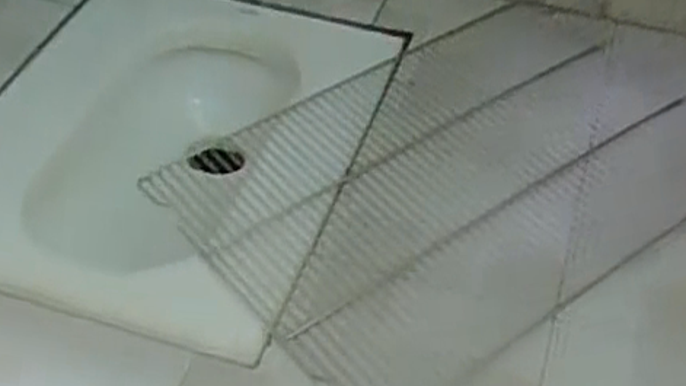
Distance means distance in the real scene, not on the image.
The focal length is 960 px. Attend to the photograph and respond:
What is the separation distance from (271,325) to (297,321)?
2.6 cm

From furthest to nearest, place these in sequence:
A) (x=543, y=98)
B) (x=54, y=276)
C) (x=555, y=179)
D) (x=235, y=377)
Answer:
(x=543, y=98)
(x=555, y=179)
(x=54, y=276)
(x=235, y=377)

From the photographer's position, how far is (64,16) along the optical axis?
1.25 m

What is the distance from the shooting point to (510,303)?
0.93m

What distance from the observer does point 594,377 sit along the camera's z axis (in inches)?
34.39

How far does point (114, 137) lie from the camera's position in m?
1.36

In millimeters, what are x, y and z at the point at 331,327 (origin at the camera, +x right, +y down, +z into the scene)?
(-11, 124, 887)

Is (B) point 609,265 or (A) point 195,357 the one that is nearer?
(A) point 195,357

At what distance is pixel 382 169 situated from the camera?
41.46 inches

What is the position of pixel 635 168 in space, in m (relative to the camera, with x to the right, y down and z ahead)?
(0.322, -0.027, 1.053)

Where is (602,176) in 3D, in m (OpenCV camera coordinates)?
(0.281, -0.017, 1.038)

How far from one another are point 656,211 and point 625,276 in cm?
9.7

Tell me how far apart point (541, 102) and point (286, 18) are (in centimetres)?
37.8

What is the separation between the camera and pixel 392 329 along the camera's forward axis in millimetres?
897

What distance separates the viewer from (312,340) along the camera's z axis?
2.845 ft

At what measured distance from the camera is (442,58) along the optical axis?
3.988 feet

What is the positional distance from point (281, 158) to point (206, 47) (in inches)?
12.64

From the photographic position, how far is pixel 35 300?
0.88 meters

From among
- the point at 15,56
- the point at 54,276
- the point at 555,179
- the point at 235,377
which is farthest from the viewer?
the point at 15,56

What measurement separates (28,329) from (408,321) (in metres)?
0.35

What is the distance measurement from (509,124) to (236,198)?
1.145 feet

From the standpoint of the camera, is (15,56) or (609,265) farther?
(15,56)

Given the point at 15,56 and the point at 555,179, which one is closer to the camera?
the point at 555,179
